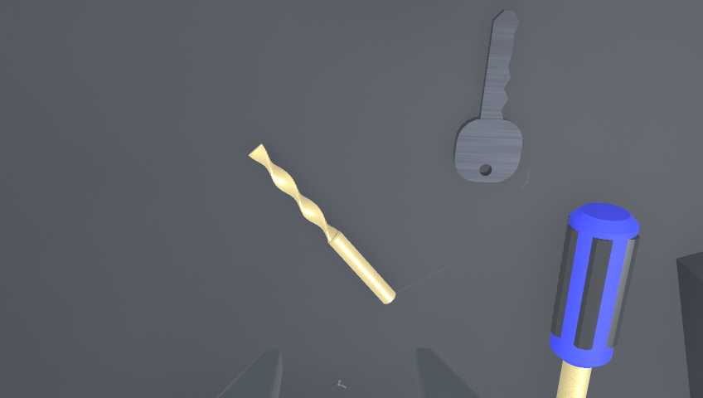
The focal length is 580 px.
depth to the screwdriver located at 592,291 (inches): 7.0
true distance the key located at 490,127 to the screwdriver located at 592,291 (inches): 2.4
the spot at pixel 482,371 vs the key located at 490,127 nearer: key located at 490,127
